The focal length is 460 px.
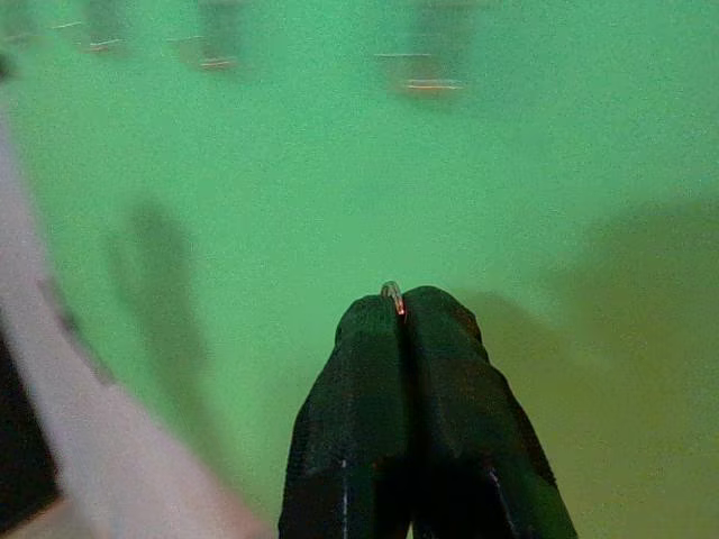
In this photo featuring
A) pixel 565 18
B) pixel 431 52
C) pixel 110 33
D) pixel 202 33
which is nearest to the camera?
pixel 565 18

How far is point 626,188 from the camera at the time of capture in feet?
0.339

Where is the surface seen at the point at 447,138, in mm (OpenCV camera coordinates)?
(25, -35, 127)

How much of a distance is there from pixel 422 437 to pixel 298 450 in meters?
0.017

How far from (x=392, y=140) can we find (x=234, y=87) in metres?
0.075

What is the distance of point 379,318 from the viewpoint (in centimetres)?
8.3

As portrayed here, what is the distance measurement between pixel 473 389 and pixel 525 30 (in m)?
0.087

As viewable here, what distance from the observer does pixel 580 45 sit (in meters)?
0.101

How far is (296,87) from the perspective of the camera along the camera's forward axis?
6.11 inches

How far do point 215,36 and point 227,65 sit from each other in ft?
0.037

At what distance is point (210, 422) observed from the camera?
307 millimetres

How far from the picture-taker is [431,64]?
12.3cm

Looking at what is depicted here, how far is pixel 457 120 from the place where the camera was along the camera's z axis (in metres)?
0.123

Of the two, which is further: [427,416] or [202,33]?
[202,33]

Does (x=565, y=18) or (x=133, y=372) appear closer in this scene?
(x=565, y=18)

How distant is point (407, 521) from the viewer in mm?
61

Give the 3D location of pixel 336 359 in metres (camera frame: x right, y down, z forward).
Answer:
(-0.004, 0.015, 0.073)
